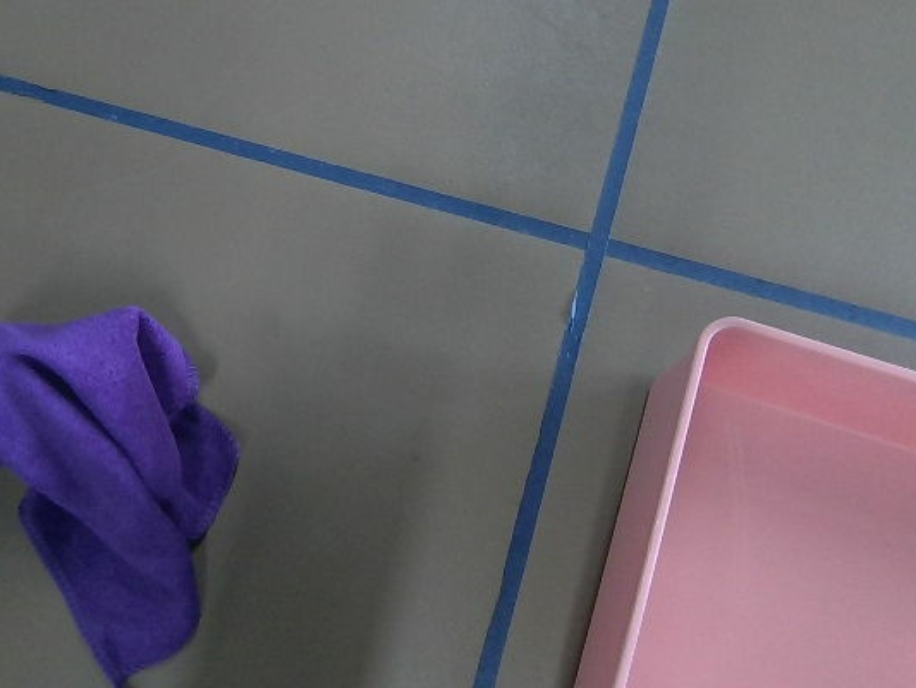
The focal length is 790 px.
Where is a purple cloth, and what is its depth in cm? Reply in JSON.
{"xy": [85, 405], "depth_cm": 35.5}
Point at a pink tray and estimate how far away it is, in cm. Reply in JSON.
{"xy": [775, 563], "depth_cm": 39.2}
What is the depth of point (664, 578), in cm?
39.4
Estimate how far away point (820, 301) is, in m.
0.425
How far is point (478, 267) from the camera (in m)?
0.439
